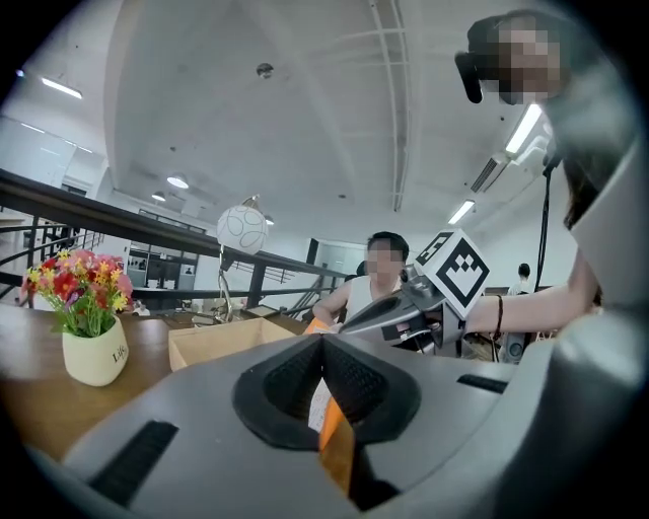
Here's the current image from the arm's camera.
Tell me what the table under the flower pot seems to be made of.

It seems to be made of brown wood.

Distance between the surface at 359,287 and the holder @ 219,341 please
Give it in meters. Format: JSON

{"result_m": 0.69}

Range to the surface at 341,178? Give it in meters. Format: JSON

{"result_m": 3.54}

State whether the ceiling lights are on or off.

They are on.

I'm trying to tell which is farther from the camera, the surface at 420,239 or the surface at 359,287. Format: JSON

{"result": "surface at 420,239"}

How far does the camera sit from the holder @ 219,341? Give it in meters. Format: JSON

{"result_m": 0.26}

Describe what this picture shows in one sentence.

A wide-angle view over a grey gripper holding something flat and orange shows a wooden table with a pot of colourful flowers and a light brown box, with people nearby and a device bearing a black-and-white marker cube in a bright indoor room.

